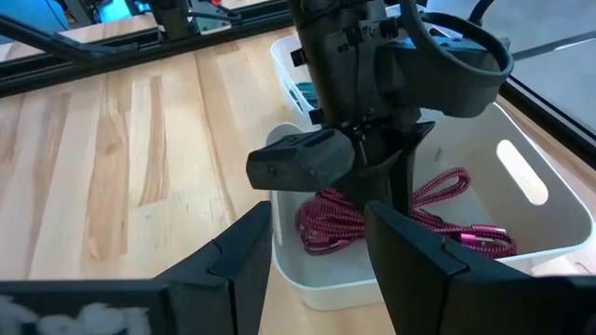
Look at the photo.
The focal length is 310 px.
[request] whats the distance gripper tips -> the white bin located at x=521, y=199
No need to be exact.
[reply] 21 cm.
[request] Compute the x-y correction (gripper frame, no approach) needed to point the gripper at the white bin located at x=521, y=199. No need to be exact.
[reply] 17 cm to the right / 5 cm down.
